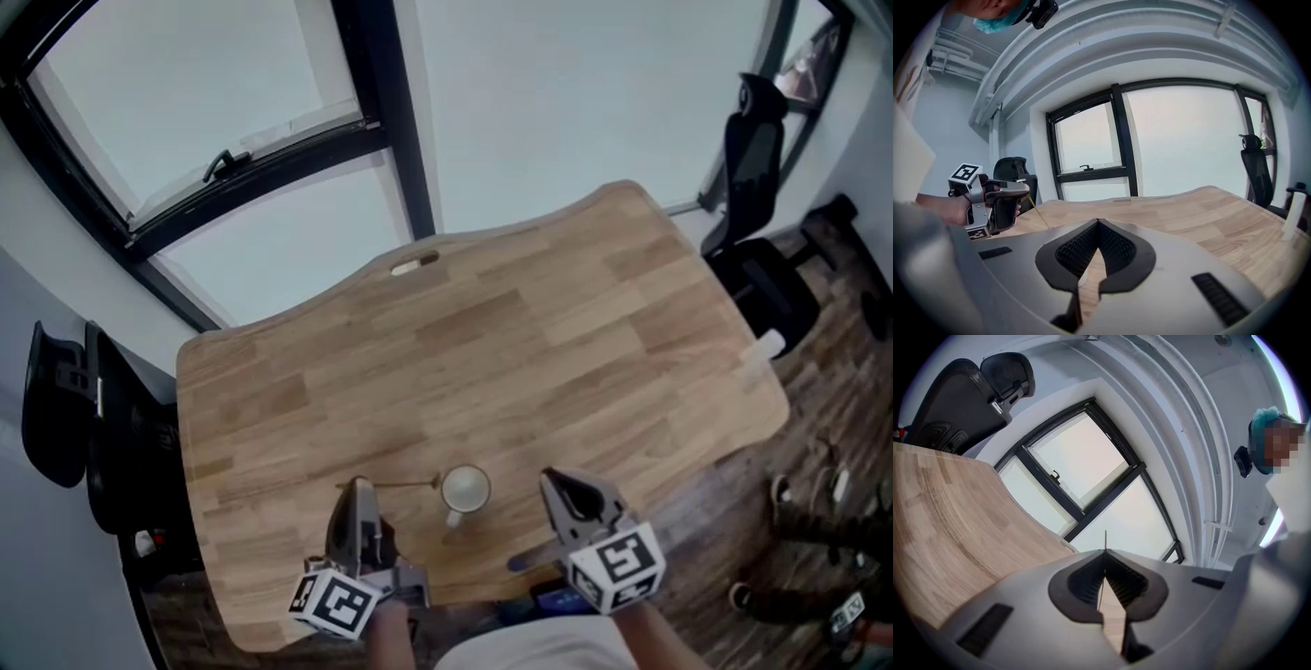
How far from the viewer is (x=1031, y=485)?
74.1 cm

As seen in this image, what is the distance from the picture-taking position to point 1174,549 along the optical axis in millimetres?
1536

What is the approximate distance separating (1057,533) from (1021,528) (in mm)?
599

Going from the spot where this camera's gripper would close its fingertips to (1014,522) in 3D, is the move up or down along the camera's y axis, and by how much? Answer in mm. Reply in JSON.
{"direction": "down", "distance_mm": 28}

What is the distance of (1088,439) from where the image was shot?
853 millimetres

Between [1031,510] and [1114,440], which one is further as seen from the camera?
[1114,440]

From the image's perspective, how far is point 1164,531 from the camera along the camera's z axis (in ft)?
4.730

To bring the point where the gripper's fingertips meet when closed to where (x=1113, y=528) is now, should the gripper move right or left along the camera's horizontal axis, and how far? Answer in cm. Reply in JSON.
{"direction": "right", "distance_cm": 11.0}

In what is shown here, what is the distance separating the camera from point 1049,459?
2.538ft

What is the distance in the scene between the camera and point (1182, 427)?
55.5cm

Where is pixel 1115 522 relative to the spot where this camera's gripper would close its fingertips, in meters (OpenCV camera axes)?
(0.146, 0.179, 0.979)

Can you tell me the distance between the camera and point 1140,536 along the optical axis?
125.7 centimetres

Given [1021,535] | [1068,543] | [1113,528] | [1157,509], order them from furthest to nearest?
[1157,509] → [1113,528] → [1068,543] → [1021,535]

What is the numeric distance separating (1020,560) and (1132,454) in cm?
116.6

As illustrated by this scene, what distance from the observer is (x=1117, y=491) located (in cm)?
93.2

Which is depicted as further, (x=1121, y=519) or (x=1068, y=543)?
(x=1121, y=519)

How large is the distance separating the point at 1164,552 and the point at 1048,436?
242.3 centimetres

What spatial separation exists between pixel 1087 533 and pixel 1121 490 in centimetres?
56.5

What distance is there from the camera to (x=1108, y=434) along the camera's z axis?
2.811 feet

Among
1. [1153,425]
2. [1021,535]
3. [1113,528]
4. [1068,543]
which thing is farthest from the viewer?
[1113,528]

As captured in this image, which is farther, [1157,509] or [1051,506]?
[1157,509]

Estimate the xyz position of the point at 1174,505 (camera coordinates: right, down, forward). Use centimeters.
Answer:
(91.3, 5.4, 109.2)

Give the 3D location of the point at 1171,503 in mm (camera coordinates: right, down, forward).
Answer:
(873, 12, 1109)

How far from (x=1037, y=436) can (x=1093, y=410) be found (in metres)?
0.584

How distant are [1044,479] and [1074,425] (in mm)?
590

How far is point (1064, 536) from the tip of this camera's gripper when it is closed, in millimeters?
838

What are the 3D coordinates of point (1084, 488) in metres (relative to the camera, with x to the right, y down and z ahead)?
(-0.167, -0.128, 0.921)
